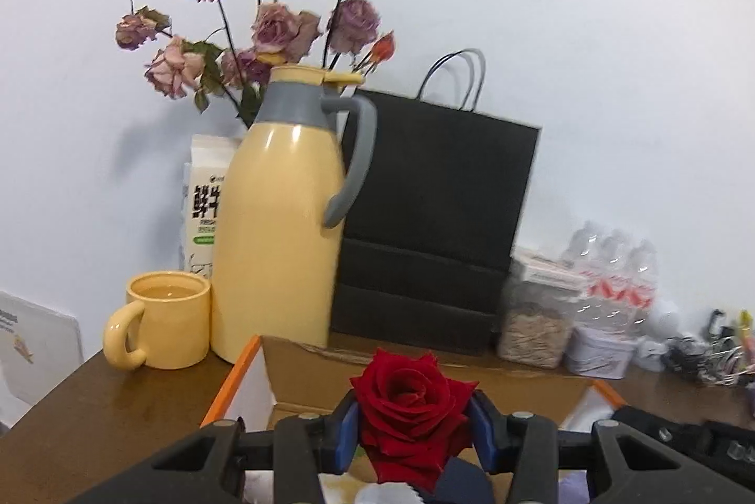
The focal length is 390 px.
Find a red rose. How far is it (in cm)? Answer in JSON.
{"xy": [414, 424], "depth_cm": 12.3}
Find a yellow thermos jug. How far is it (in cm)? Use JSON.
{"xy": [287, 197], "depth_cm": 34.1}
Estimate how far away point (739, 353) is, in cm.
62.2
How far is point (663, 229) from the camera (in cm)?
63.6
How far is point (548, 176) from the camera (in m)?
0.600
